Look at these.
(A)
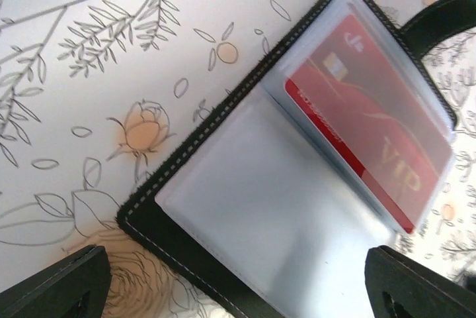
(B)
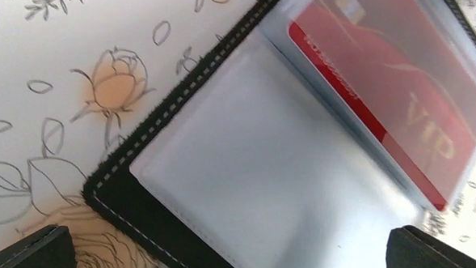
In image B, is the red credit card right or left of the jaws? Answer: right
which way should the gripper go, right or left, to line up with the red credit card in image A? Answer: right
